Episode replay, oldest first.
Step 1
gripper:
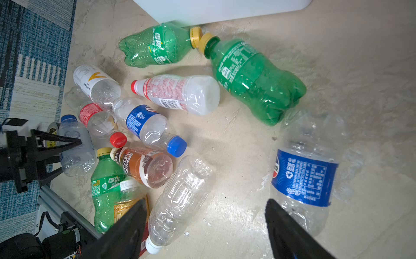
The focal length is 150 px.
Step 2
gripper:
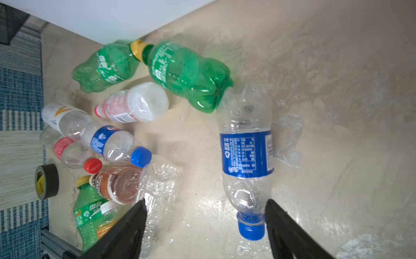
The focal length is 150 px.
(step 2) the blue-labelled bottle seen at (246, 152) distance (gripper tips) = 6.8 centimetres
